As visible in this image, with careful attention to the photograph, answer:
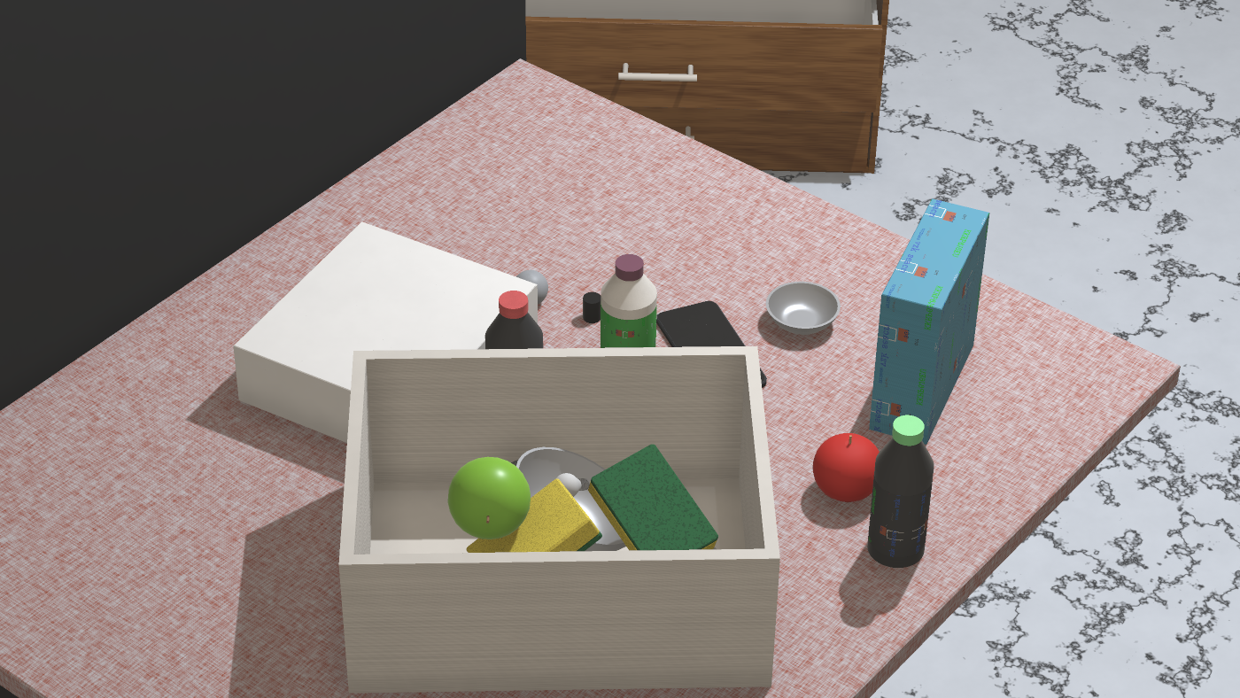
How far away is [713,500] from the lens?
2.790m

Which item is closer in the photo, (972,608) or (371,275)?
(371,275)

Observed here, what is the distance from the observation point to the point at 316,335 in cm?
286.9

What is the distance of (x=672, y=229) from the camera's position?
123.60 inches

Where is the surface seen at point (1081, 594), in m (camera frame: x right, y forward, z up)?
(0.618, 3.673, -0.330)

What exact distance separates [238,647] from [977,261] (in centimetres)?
86.7

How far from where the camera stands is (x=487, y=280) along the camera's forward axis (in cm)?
294.2

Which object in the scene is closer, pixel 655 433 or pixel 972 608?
pixel 655 433

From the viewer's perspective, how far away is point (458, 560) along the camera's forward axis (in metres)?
2.483

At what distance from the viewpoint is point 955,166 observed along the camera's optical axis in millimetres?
4411

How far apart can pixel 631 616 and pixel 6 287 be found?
76.7cm

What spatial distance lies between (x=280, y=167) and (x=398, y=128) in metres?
0.203

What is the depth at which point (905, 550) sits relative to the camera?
270.8 centimetres

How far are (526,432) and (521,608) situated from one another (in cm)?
29.0

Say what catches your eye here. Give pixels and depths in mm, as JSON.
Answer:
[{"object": "bowl", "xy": [802, 306], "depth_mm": 3028}, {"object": "bulb", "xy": [573, 483], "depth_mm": 2623}]

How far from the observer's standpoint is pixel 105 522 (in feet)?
9.058

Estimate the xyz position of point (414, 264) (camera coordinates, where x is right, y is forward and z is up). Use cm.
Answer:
(-22.2, 296.2, 9.1)

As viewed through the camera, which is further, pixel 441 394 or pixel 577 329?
pixel 577 329
